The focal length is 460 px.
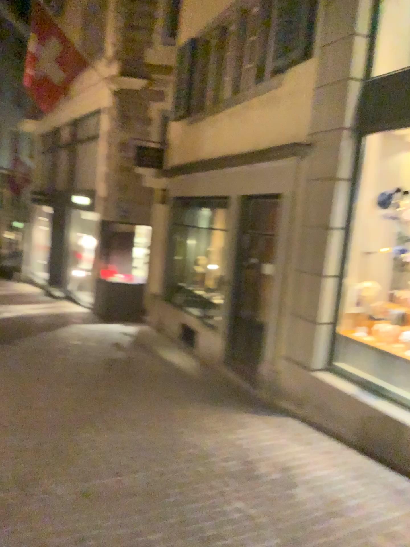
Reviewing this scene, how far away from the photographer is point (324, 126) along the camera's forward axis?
4.59 meters

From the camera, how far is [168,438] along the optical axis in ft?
13.1

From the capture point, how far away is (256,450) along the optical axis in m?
3.82

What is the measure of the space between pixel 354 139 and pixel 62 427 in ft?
12.5

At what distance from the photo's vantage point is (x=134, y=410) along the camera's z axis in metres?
4.60

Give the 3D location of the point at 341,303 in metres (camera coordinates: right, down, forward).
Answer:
(1.37, 0.36, 4.57)

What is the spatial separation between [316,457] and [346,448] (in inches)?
14.9

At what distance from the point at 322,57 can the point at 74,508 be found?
446 centimetres

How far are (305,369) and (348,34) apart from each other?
3.29m

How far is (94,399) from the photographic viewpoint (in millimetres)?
4840

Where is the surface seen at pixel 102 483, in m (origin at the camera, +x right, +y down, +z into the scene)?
(-0.71, 1.49, 3.19)

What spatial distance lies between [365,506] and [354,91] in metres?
3.51

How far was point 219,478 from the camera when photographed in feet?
10.9

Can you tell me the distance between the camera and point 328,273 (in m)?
4.55

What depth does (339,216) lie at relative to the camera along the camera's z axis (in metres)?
4.45

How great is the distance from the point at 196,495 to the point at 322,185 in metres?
3.05

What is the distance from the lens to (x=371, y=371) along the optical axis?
4320 mm

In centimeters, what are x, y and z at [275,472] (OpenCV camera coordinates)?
(54, 154, 347)
